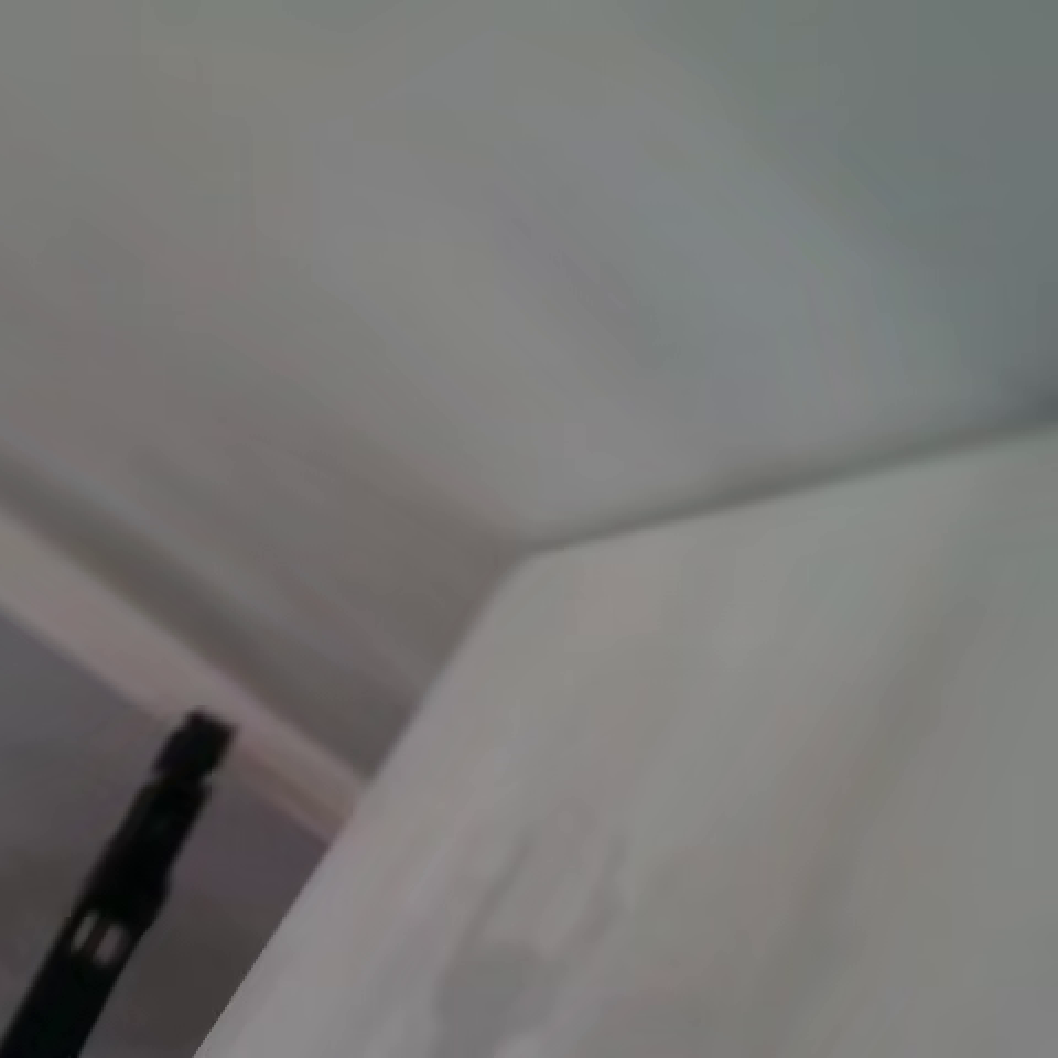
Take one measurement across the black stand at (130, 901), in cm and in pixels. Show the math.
Actual span ≈ 2.1 cm
Edges: (89, 879), (155, 915)
Apparent span = √((155 - 89)² + (915 - 879)²) = 75 px
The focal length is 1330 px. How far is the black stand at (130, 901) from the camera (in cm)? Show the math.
Depth = focal length · actual span / apparent span = 1330 · 2.1 / 75 = 37.2 cm
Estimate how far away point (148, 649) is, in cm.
156.1
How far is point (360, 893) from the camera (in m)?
0.657
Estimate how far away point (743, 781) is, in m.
0.465
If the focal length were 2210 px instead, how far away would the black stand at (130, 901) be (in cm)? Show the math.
Depth = focal length · actual span / apparent span = 2210 · 2.1 / 75 = 61.9 cm
